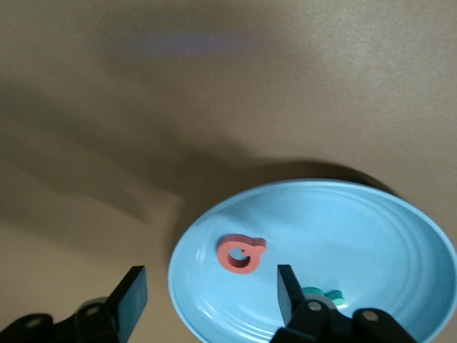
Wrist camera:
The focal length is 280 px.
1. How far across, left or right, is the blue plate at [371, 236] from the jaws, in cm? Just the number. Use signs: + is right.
10.8
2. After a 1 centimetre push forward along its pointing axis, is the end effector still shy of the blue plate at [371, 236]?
Yep
